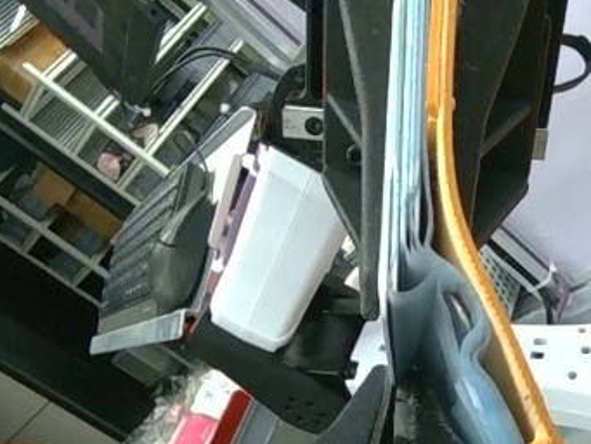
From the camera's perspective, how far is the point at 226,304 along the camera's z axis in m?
0.472

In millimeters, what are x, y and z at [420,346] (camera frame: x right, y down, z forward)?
(22, 22, 129)

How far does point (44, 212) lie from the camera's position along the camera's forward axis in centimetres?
463.3

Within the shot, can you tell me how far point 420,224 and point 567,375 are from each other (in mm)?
316

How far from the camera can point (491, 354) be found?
117 mm

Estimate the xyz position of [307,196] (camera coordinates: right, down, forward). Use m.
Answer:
(0.008, -0.012, 0.396)

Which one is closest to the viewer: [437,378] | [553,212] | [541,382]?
[437,378]

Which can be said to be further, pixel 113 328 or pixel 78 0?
pixel 113 328

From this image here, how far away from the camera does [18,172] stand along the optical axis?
460.1cm

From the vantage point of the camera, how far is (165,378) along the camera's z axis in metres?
4.327

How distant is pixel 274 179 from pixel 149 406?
13.423ft

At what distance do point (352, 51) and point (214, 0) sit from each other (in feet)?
1.856

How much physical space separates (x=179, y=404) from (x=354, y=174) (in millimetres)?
3687

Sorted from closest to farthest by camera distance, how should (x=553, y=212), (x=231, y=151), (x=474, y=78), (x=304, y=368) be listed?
(x=474, y=78) < (x=304, y=368) < (x=231, y=151) < (x=553, y=212)

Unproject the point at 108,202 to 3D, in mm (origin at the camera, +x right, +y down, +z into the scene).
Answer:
(-1019, -98, 4471)

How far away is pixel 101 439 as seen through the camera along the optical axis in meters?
4.034

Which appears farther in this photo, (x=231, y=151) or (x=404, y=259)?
(x=231, y=151)

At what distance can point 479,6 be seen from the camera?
6.56 inches

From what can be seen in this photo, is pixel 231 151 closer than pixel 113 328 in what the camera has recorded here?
Yes

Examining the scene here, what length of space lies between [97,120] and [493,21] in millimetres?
4241

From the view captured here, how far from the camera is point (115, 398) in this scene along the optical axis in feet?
13.725

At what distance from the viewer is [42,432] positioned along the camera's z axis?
406.1cm

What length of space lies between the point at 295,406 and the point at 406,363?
38.8cm
